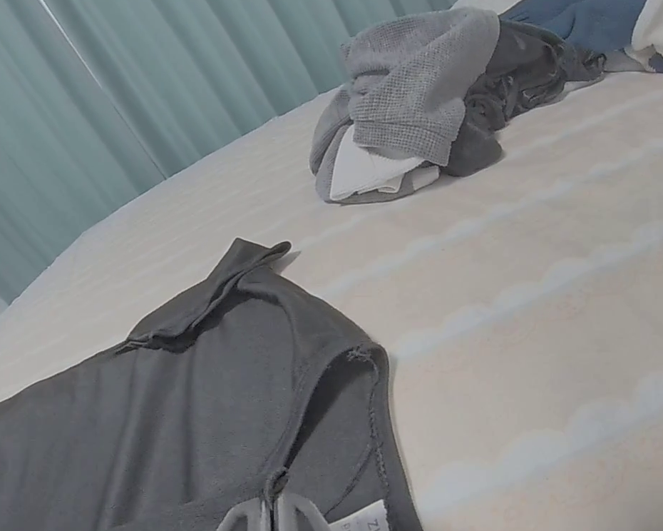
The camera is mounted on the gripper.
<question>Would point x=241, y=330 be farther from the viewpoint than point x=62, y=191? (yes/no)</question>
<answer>No.</answer>
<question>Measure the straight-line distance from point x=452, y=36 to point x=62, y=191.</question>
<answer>1953 mm.</answer>
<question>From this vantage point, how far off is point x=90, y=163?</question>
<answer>1514 mm.</answer>
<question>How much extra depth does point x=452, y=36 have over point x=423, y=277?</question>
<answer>78 mm.</answer>
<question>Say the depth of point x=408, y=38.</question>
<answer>343 mm.</answer>
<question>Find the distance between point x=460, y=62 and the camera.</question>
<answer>307 mm.</answer>
